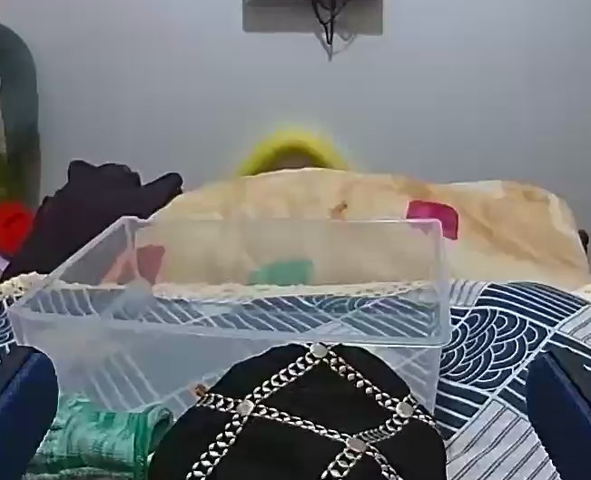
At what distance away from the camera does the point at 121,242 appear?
1.442 ft

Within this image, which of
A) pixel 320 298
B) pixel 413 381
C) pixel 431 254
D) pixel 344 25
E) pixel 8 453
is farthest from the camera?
pixel 344 25

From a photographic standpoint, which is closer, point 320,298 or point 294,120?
point 320,298

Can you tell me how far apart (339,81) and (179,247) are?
4.193ft

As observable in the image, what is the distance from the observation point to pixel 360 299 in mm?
444

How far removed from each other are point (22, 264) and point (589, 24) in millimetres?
1598

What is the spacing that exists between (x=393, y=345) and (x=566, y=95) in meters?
1.541

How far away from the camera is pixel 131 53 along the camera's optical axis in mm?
1683

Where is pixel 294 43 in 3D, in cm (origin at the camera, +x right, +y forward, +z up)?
(-0.2, 159.6, 58.2)

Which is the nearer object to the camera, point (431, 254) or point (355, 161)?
point (431, 254)

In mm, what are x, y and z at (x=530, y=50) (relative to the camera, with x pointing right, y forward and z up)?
(695, 1485, 548)

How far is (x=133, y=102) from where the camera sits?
1.741 metres

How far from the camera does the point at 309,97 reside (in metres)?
1.651

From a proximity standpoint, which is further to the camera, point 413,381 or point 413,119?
point 413,119

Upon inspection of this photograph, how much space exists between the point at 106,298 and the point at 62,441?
0.631 feet

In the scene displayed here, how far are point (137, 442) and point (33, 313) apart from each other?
0.395ft

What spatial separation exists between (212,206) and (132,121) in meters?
0.989

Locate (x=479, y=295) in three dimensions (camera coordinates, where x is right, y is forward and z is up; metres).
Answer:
(0.138, 0.406, -0.043)

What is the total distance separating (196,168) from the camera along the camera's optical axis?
1790 mm

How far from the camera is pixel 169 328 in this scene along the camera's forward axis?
287 mm

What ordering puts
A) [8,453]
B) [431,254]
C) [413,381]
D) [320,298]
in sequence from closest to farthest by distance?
[8,453] < [413,381] < [431,254] < [320,298]

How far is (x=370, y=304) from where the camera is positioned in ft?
1.434

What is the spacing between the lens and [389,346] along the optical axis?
26.4 centimetres
